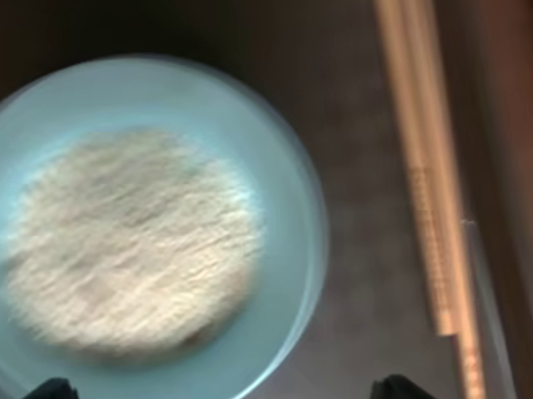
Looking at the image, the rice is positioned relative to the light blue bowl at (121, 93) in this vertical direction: down.
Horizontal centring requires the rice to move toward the right.
